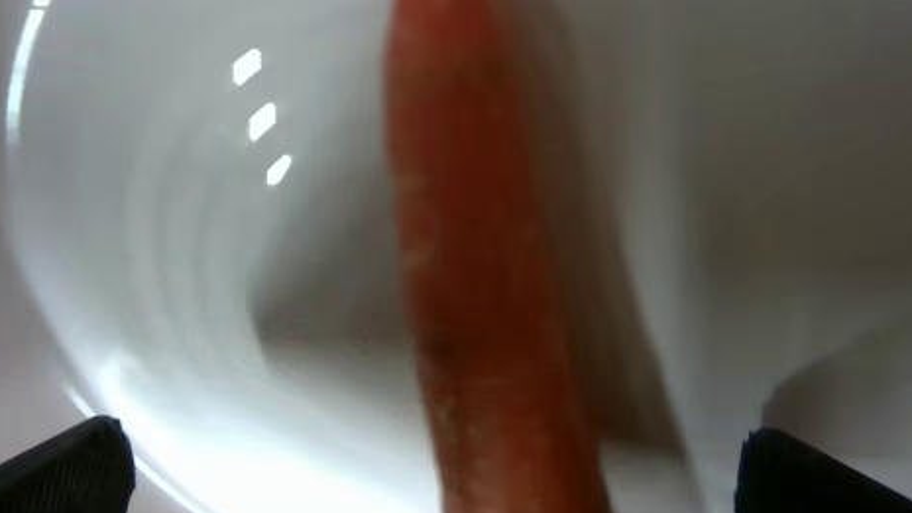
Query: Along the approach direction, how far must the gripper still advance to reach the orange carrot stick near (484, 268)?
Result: 0.7 centimeters
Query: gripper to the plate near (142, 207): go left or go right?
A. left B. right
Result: A.
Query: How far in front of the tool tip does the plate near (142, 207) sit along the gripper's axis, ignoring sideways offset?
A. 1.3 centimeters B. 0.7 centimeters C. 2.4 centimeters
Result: C.
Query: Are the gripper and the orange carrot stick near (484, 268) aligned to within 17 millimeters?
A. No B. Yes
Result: A.
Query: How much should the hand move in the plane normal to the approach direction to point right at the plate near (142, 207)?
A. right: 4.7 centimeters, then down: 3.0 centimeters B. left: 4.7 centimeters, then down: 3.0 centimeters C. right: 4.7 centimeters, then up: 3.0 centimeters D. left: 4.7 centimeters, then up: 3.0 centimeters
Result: D.
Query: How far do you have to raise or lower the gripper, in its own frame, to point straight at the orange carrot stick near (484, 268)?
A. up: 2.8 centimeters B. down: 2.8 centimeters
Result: A.
